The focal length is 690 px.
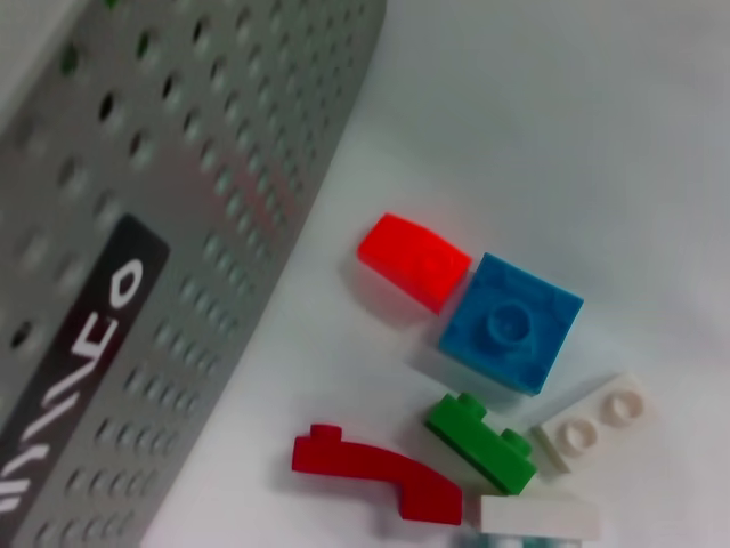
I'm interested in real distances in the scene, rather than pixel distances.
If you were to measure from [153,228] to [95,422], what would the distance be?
0.04 metres

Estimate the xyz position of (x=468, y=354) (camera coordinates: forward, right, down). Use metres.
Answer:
(0.204, 0.032, 0.022)

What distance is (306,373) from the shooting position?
8.36 inches

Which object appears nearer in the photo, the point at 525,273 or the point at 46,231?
the point at 46,231

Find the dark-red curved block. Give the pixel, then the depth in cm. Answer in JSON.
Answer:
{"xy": [376, 470], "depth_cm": 19.1}

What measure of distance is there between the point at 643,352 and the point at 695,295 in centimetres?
2.5

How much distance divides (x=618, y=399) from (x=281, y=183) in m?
0.11

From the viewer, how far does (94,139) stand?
0.294ft

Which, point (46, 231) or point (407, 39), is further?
point (407, 39)

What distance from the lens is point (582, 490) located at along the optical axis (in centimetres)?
20.1

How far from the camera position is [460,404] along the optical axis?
19.4cm

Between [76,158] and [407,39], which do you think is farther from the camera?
[407,39]

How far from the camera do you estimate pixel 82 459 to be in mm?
127

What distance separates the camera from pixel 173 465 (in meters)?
0.18

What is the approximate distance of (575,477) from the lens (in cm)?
20.1

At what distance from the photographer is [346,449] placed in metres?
0.19

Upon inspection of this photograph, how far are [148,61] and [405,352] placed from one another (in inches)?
5.38

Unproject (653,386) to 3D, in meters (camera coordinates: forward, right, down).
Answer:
(0.208, 0.088, 0.032)
